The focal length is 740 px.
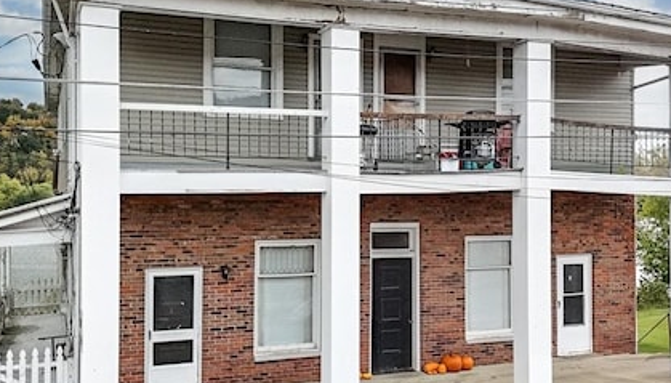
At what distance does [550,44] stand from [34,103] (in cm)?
2079

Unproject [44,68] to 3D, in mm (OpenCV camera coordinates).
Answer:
(-6220, -2632, 16089)

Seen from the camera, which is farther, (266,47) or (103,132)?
(266,47)

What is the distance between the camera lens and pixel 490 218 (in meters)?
12.7

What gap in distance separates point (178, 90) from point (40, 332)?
26.8 feet

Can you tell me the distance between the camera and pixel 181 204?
10.9 metres

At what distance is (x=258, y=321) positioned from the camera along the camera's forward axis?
11269 mm

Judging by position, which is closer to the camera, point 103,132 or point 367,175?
point 103,132

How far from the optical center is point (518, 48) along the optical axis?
10.6 m

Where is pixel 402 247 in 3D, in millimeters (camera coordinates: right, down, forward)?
(1113, 926, 12203)

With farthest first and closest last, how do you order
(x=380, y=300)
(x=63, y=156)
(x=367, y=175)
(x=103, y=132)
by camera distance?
(x=63, y=156)
(x=380, y=300)
(x=367, y=175)
(x=103, y=132)

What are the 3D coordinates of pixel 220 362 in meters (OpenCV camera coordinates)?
(-1.70, 2.53, 10.97)

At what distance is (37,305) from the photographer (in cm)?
1987

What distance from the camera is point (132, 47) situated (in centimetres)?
1045

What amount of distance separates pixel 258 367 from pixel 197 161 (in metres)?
3.23

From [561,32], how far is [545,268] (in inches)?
135

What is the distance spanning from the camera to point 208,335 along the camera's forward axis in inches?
430

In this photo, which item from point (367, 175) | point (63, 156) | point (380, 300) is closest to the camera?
point (367, 175)

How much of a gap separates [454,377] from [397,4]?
588cm

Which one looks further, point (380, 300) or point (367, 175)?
point (380, 300)

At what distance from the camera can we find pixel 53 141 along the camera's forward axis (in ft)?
66.5

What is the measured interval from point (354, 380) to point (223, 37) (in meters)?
5.15

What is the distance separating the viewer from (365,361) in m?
11.8
